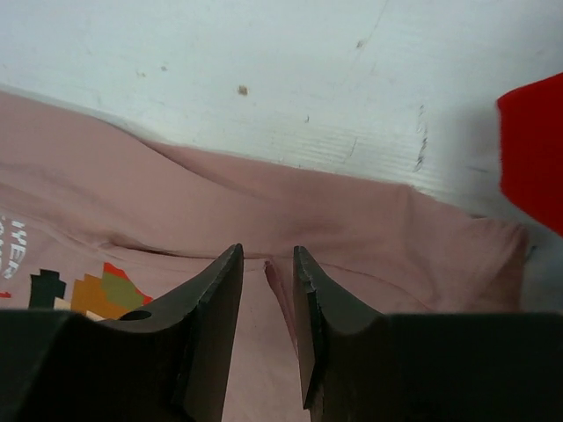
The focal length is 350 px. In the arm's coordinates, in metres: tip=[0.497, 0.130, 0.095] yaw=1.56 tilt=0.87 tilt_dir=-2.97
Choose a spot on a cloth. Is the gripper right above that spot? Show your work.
Cloth: at (530, 109)
Going straight down, the gripper lands at: (294, 239)
Offset right in the picture ~ 0.095 m
Offset up in the picture ~ 0.054 m
Picture right, in the arm's axes = (cos(yaw), sin(yaw)) = (cos(1.56), sin(1.56)) = (0.011, 1.000)
Picture up, in the arm's axes = (-sin(yaw), cos(yaw)) = (-1.000, 0.011)
Move = offset right * picture right + offset up * picture up = 0.095 * (0.011, 1.000) + 0.054 * (-1.000, 0.011) = (-0.053, 0.096) m
New position = tip + move = (0.497, 0.130) + (-0.053, 0.096) = (0.444, 0.226) m
Length of the move = sqrt((-0.053)**2 + 0.096**2) = 0.110 m
Lined up (within 0.02 m)? 0.110 >= 0.02, so no
